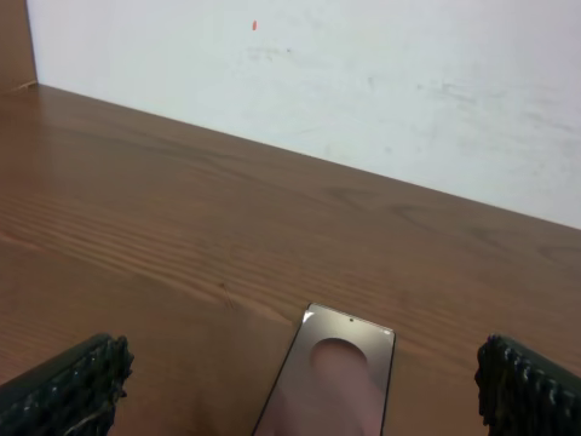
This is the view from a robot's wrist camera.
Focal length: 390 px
Give me the range from the camera to point column 391, row 228. Measure in cm.
48.1

Measure the straight-line distance from point column 479, row 287 to point column 324, row 38. Measure in cm.
37.6

How far back from the lens is point column 479, row 287? Measure in cm.
41.3

How far is point column 256, row 72 from where the picture was taken? Measure in cm.
57.4

